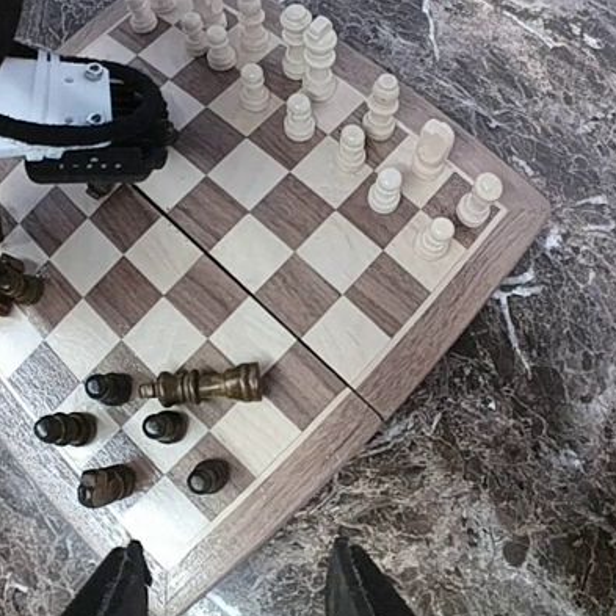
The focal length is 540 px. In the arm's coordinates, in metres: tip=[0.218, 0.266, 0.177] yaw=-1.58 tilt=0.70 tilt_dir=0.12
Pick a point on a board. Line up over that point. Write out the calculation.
Board: at (297, 212)
Going straight down, the gripper lands at: (272, 492)
Gap right in the image ≈ 0.014 m
Gap up in the image ≈ 0.131 m
Image right, in the arm's axes = (cos(yaw), sin(yaw)) = (cos(-1.58), sin(-1.58)) = (-0.009, -1.000)
Image up, in the arm's axes = (-sin(yaw), cos(yaw)) = (1.000, -0.009)
Move = gap right * image right + gap up * image up = 0.014 * (-0.009, -1.000) + 0.131 * (1.000, -0.009) = (0.131, -0.015) m
Goal = tip + move = (0.218, 0.266) + (0.131, -0.015) = (0.349, 0.251) m
Distance to move = sqrt(0.131^2 + (-0.015)^2) = 0.132 m
Already lined up (within 0.02 m)? 0.132 >= 0.02, so no
